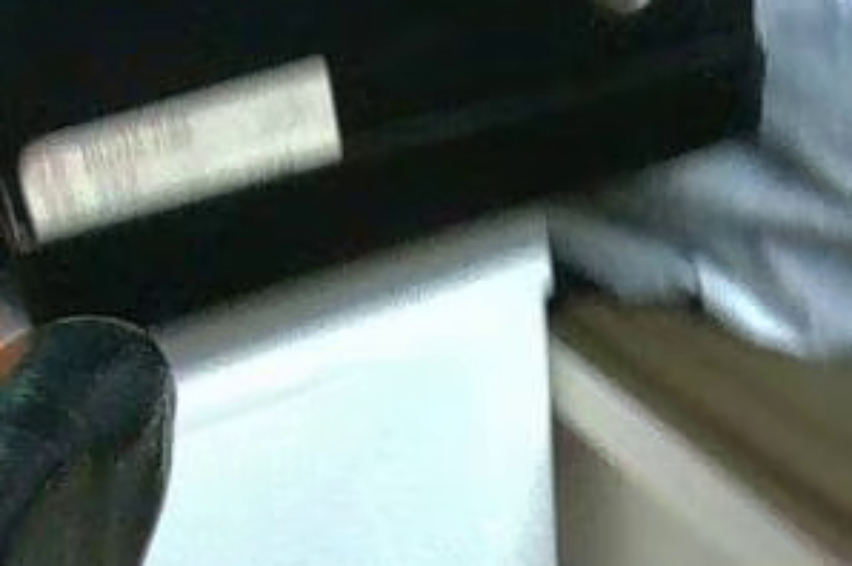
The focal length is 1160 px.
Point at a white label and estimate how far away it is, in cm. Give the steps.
Pixel: (264, 127)
Edge pixels: (25, 192), (334, 108)
Apparent span = sqrt((334 - 25)**2 + (192 - 108)**2) = 320 px
True span ~ 7.2 cm
Distance = focal length * true span / apparent span = 1160 * 7.2 / 320 = 26.1 cm
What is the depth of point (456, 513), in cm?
37.7
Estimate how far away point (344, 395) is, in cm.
33.3
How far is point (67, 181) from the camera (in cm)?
25.1
